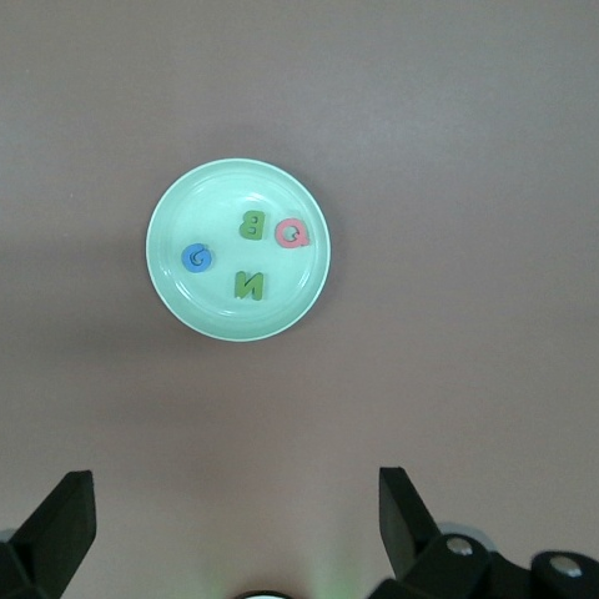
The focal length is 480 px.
1. Robot self-check: advance 30 cm in gripper direction; still short of the mint green plate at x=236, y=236? Answer yes or no.
yes
2. Work out whether, in its camera frame, the gripper shifts up or down to point straight at the mint green plate.
up
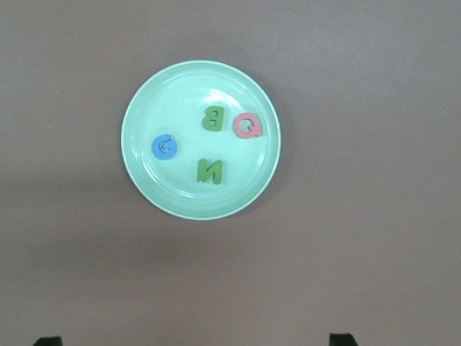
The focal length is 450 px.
3. Robot self-check: advance 60 cm in gripper direction; still short of the mint green plate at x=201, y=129? Answer yes or no.
no
4. Work out whether, in its camera frame, the gripper shifts up or down to point straight at the mint green plate.
up
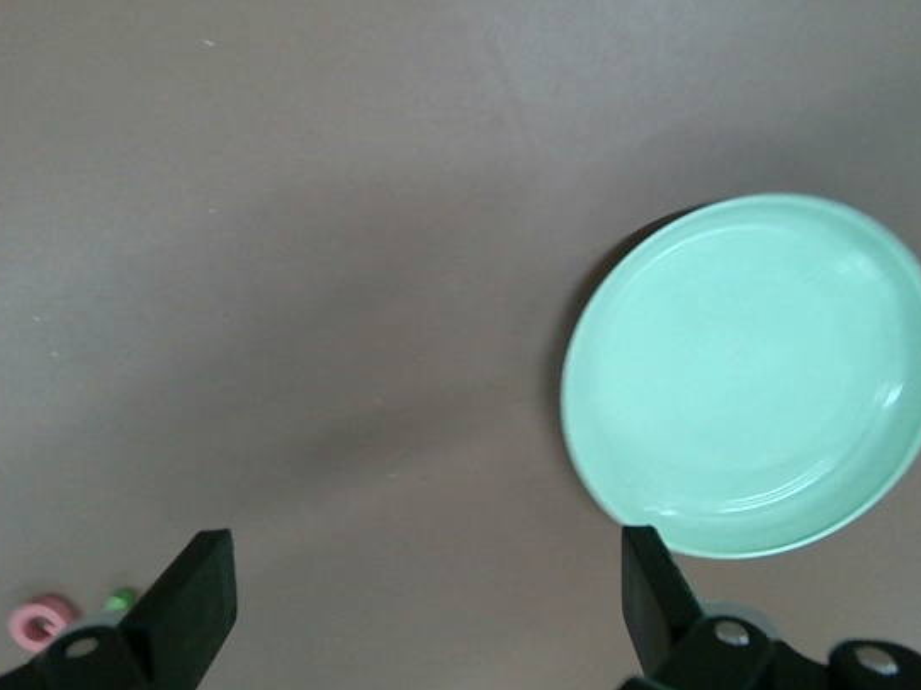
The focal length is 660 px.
5. Robot self-check: advance 9.5 cm in gripper direction; still short of the mint green plate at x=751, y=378? Answer yes or no.
yes
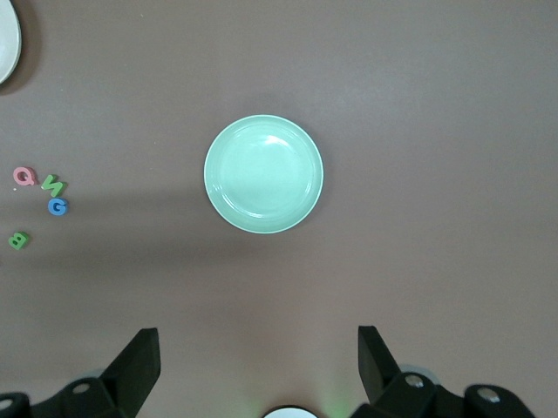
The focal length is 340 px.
6. Robot self-check: advance 30 cm in gripper direction; still short of the mint green plate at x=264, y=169? Answer yes or no.
yes
